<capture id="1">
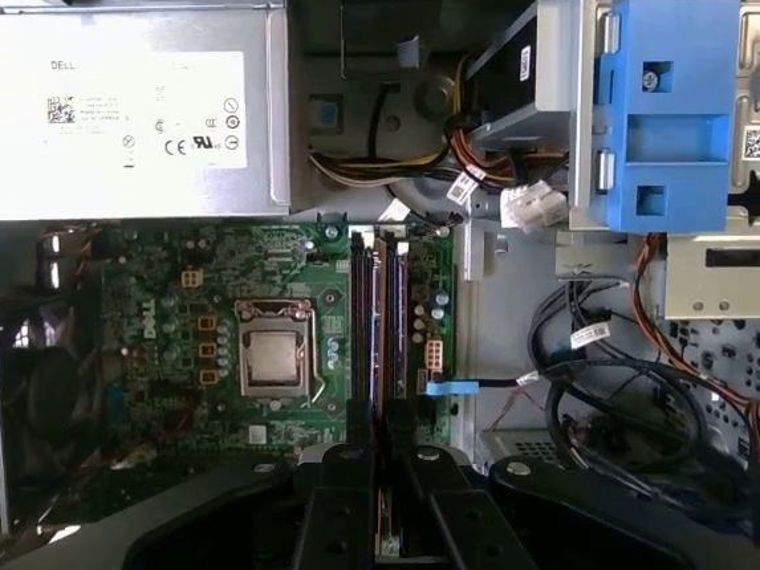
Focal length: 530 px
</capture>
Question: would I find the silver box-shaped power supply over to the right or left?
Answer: left

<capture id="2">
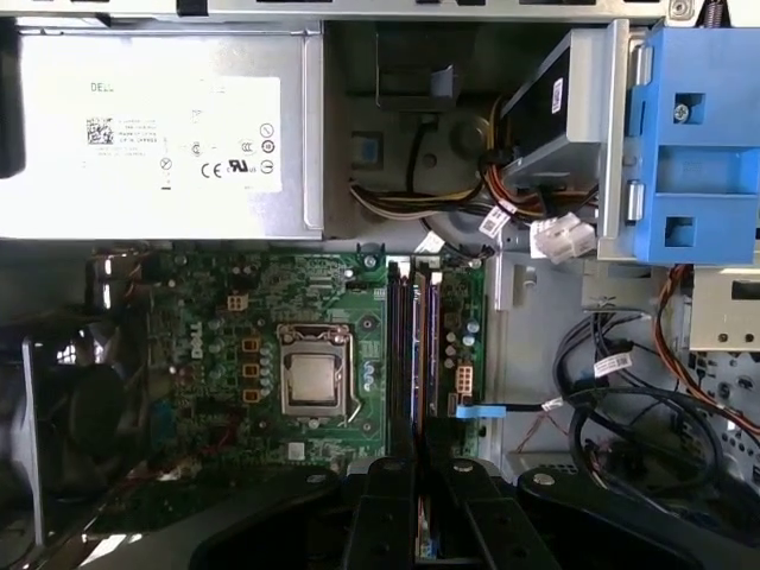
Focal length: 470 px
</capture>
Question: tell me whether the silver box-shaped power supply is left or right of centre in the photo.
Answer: left

